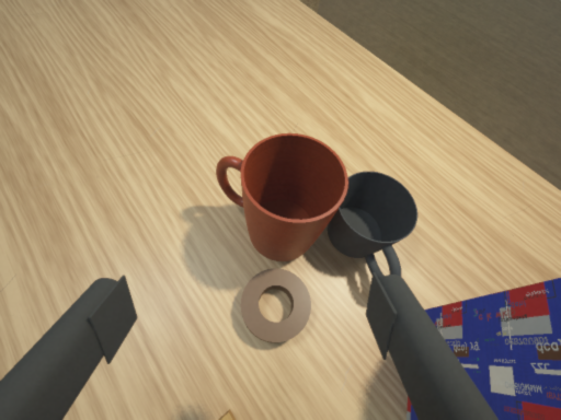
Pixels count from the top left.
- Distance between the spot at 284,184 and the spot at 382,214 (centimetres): 11.6
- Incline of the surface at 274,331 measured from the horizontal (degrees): 0
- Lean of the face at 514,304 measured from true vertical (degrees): 0
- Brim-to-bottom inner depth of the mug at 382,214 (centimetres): 6.2
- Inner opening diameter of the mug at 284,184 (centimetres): 7.7
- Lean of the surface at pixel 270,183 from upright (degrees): 3
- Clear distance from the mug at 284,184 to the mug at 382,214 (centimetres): 0.5
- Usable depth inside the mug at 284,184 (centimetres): 10.0
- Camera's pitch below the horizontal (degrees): 62
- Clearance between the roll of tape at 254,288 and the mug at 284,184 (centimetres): 1.1
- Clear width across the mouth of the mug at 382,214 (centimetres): 7.3
